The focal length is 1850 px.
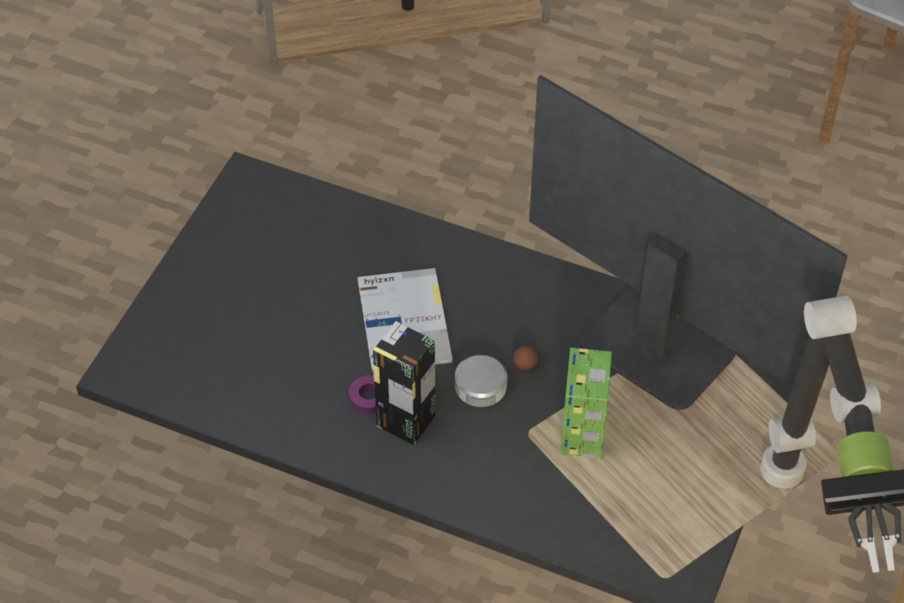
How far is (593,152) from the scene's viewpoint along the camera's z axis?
2.846m

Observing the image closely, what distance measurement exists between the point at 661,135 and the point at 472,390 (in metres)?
1.669

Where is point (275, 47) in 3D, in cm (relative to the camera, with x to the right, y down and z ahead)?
(-43.5, -62.7, 457.9)

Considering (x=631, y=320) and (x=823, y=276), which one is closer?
(x=823, y=276)

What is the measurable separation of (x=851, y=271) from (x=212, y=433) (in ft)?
6.003

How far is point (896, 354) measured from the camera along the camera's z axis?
13.416 feet

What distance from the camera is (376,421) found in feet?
9.736

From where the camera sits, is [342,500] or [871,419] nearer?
[871,419]

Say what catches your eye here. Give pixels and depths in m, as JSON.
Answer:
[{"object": "book", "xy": [405, 307], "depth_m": 3.117}]

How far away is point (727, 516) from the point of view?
2.880m

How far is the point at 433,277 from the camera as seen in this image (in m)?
3.157

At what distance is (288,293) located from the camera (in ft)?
10.321

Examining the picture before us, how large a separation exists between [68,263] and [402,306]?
1.371 m

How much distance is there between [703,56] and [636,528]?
2062mm

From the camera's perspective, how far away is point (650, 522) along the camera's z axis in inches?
113.13

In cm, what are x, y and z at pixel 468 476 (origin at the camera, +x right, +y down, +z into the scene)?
(2.6, 27.6, 292.4)

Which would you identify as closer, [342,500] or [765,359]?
[765,359]

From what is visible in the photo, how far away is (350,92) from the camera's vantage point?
14.998ft
